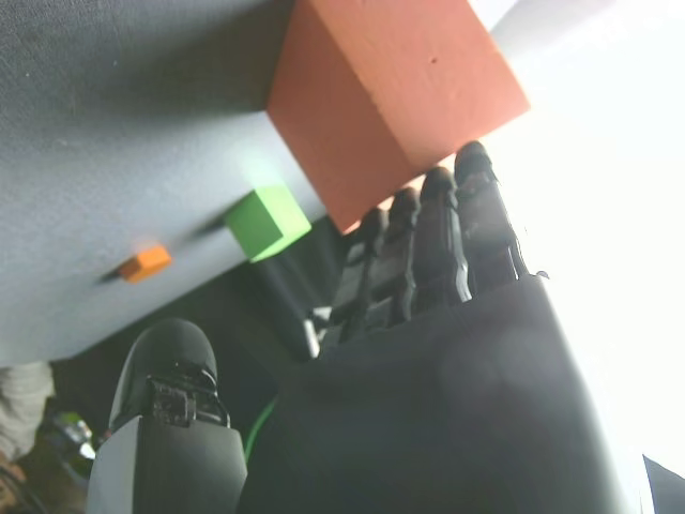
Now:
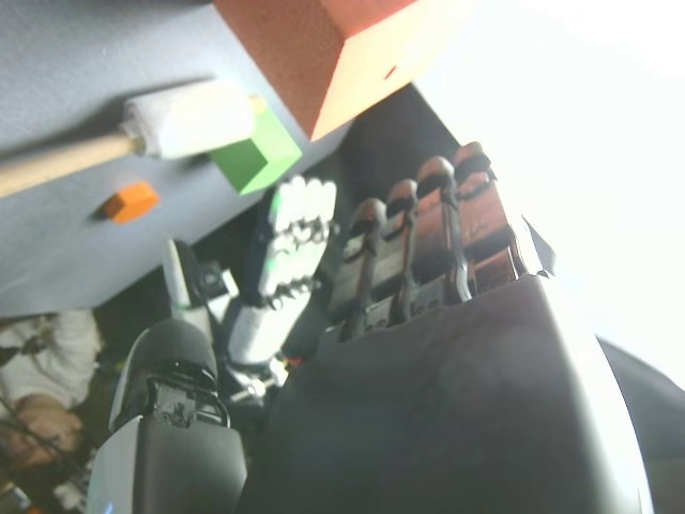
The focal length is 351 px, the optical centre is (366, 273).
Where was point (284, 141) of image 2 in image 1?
[297, 217]
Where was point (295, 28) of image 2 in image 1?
[354, 156]
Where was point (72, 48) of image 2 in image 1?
[149, 147]
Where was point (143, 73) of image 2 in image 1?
[196, 163]
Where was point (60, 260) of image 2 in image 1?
[61, 316]
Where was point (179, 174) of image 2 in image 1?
[192, 238]
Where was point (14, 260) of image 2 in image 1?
[22, 317]
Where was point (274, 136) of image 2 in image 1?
[289, 211]
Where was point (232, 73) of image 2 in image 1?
[264, 161]
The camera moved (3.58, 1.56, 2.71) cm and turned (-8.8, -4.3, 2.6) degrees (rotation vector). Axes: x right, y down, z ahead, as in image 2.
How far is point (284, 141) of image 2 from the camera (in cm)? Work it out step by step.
Same point in image 1: (297, 217)
Lens distortion: small
With the camera's turn undone = (297, 217) rotated by (8.8, 4.3, -2.6) degrees = (318, 164)
Parallax in x = 318 - 284 = 34 px
Pixels from centre = 318 - 366 = -48 px
Depth = (focal length * move right - pixels from centre * move ahead) / parallax = (351 * 3.58 - (-48) * 2.71) / 34 = (1256.58 - (-130.08)) / 34 = 1386.66 / 34 = 40.8 cm
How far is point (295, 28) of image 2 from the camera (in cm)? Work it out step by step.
Same point in image 1: (354, 156)
Lens distortion: small
With the camera's turn undone = (354, 156) rotated by (8.8, 4.3, -2.6) degrees = (374, 93)
Parallax in x = 374 - 295 = 79 px
Pixels from centre = 374 - 366 = 8 px
Depth = (focal length * move right - pixels from centre * move ahead) / parallax = (351 * 3.58 - 8 * 2.71) / 79 = (1256.58 - 21.68) / 79 = 1234.9 / 79 = 15.6 cm
